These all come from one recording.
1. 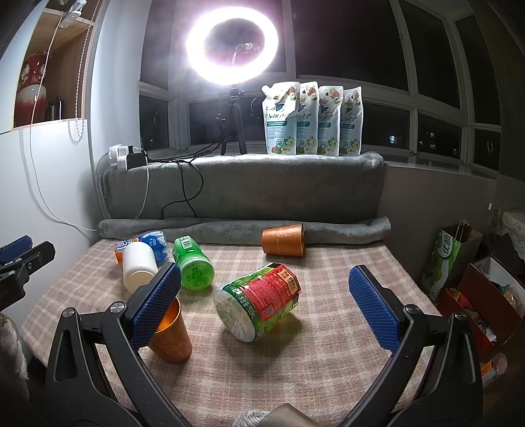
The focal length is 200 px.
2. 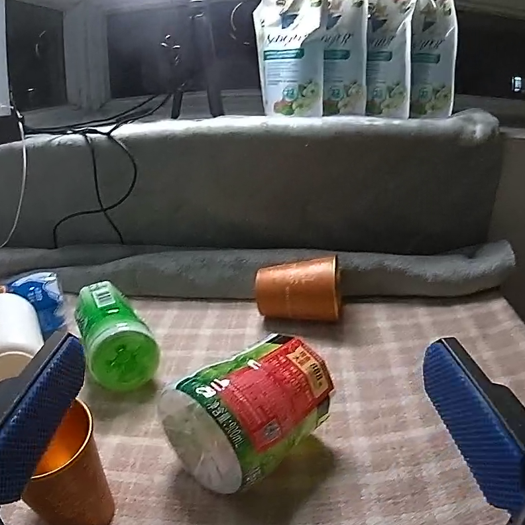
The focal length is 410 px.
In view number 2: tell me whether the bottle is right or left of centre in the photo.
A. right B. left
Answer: B
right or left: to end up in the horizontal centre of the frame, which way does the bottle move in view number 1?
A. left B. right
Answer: B
